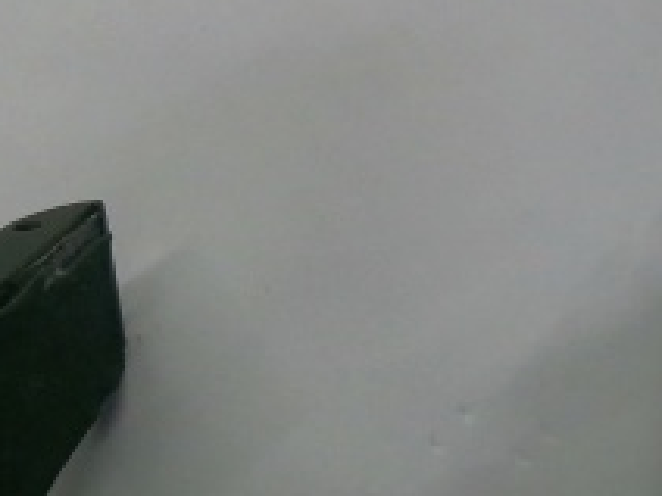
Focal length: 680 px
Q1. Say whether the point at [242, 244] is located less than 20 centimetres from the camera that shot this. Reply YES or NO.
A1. YES

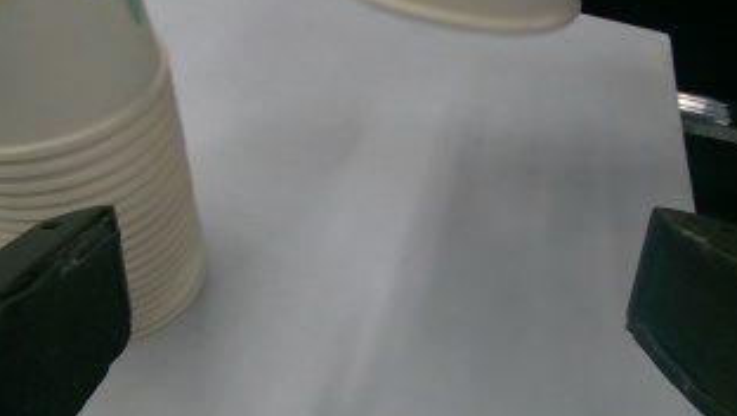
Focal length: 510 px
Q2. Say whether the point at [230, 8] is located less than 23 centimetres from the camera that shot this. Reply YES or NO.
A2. NO

